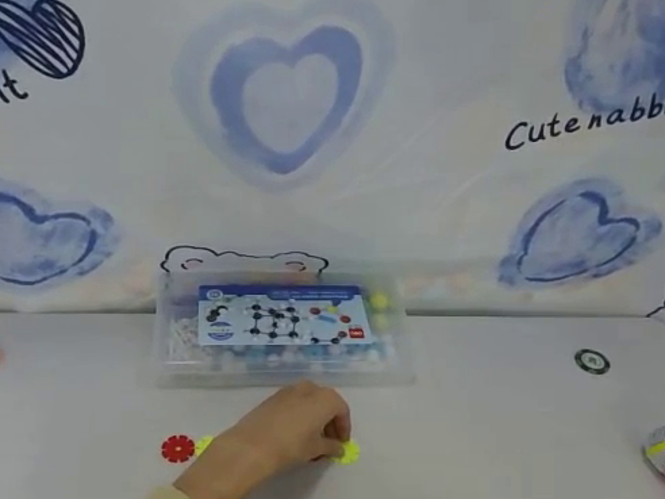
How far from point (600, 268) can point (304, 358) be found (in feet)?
1.334

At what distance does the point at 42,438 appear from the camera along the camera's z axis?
0.574 meters

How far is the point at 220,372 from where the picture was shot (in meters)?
0.663

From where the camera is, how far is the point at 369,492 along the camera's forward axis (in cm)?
58.4

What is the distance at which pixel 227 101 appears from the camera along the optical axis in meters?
0.506

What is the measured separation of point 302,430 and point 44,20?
403mm

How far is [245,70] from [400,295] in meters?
0.375

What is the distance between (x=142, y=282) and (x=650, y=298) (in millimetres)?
649

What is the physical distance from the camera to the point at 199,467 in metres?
0.465

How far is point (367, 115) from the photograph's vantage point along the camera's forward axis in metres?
0.584

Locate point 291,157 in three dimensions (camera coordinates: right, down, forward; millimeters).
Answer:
(-38, -91, 570)

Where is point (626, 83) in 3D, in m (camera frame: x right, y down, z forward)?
(0.278, -0.174, 0.640)

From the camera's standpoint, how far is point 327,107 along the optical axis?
558 millimetres

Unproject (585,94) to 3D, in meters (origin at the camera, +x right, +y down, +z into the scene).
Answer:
(0.242, -0.164, 0.643)

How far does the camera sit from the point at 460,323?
2.550 ft

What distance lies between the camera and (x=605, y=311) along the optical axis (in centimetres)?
85.6
